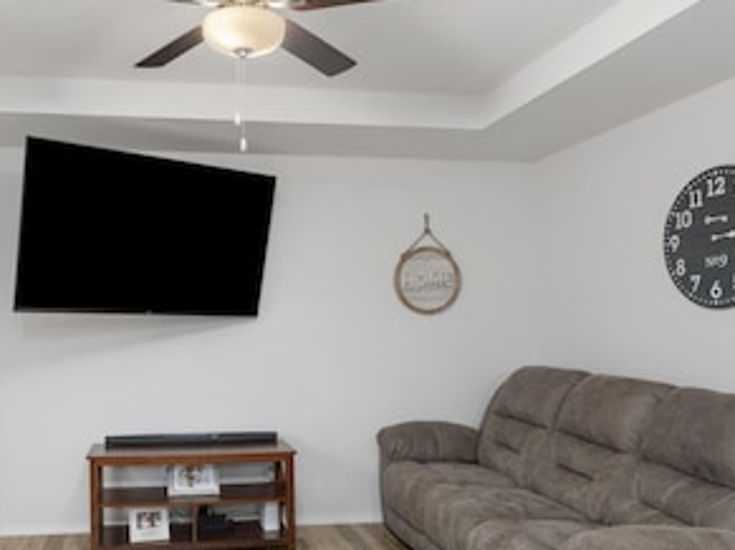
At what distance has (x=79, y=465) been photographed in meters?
3.75

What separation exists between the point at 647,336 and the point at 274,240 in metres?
2.10

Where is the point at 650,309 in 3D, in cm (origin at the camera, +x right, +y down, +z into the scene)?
(137, 19, 372)

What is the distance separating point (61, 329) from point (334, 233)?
70.1 inches

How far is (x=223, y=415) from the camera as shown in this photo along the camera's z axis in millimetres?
4038

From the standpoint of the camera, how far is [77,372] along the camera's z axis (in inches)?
149

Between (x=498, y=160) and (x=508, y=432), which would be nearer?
(x=508, y=432)

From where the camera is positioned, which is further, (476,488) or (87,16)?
(476,488)

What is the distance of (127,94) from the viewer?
3.35 meters

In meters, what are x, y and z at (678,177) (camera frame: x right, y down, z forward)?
(1.42, -0.44, 3.56)

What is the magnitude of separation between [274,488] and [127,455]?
2.88ft

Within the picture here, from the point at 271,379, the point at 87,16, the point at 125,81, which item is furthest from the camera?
the point at 271,379

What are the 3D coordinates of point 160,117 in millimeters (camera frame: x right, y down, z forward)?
(-1080, -810, 3407)

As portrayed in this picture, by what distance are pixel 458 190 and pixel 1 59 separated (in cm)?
282

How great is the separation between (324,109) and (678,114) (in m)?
1.68

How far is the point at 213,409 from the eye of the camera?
402 cm

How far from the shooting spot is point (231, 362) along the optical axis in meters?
4.08

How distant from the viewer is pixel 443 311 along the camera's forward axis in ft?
14.8

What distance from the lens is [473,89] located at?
12.6 feet

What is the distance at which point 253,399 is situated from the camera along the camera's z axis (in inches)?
161

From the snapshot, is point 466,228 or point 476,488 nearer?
point 476,488

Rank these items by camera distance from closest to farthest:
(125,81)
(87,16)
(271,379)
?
1. (87,16)
2. (125,81)
3. (271,379)

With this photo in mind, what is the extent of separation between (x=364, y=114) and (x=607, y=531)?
2.32 meters
